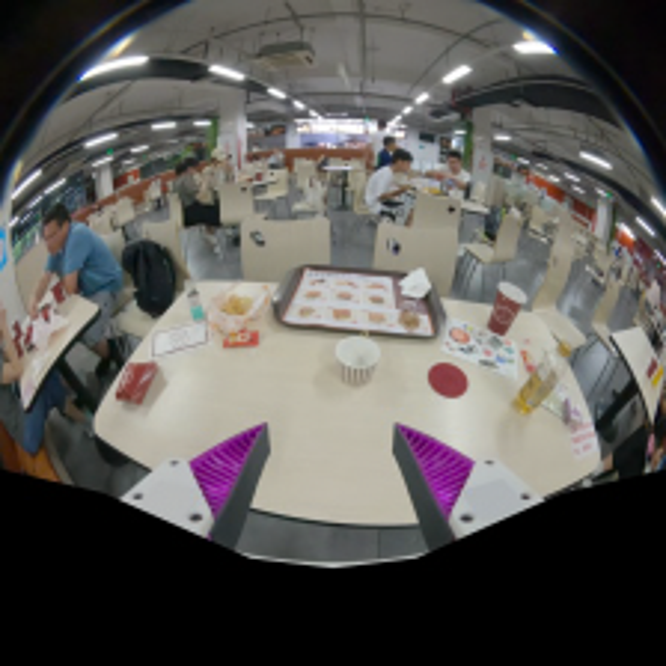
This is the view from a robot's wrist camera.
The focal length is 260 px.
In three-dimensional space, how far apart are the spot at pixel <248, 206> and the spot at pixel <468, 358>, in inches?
The real-world distance between the spot at pixel <248, 206> and the spot at pixel <468, 358> is approximately 86.5 inches.

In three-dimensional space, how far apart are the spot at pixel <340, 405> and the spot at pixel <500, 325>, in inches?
The real-world distance between the spot at pixel <340, 405> and the spot at pixel <500, 325> is approximately 18.9 inches.

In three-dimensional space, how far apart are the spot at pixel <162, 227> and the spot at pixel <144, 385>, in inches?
The real-world distance between the spot at pixel <162, 227> and the spot at pixel <144, 385> is approximately 40.7 inches.

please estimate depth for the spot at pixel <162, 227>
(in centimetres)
Relative to the camera, the spot at pixel <162, 227> sits at a depth of 104.5 centimetres.

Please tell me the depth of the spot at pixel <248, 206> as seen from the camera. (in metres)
Looking through the camera, the spot at pixel <248, 206> is about 2.046 metres away.

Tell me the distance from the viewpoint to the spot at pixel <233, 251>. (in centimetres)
The range from the camera to the spot at pixel <233, 251> is 286.2 centimetres.

